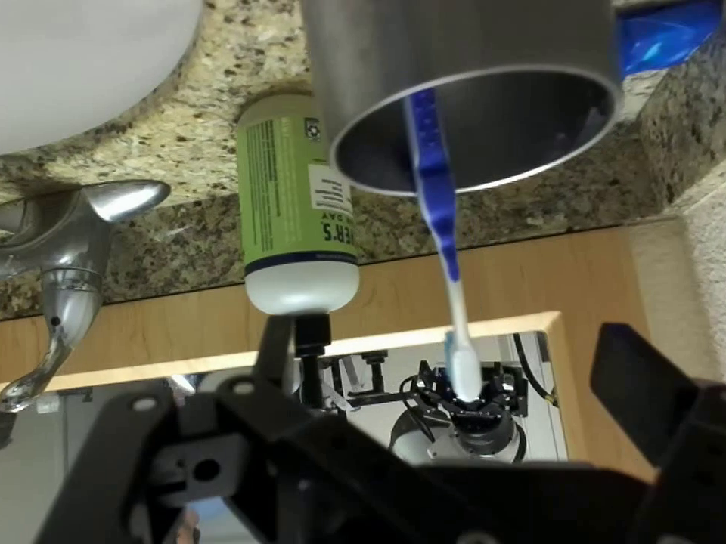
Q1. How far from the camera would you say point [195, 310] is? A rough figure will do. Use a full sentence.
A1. Along the camera's viewing axis, point [195, 310] is 469 mm out.

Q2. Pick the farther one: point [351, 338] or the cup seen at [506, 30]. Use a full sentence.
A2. When point [351, 338] and the cup seen at [506, 30] are compared by camera distance, the farther is point [351, 338].

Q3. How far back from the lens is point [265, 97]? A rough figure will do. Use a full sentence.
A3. The picture puts point [265, 97] at a depth of 327 mm.

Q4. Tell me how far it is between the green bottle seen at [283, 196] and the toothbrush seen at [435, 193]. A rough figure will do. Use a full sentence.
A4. A straight line from the green bottle seen at [283, 196] to the toothbrush seen at [435, 193] would be 142 mm long.

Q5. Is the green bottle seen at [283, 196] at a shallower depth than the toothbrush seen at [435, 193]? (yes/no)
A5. no

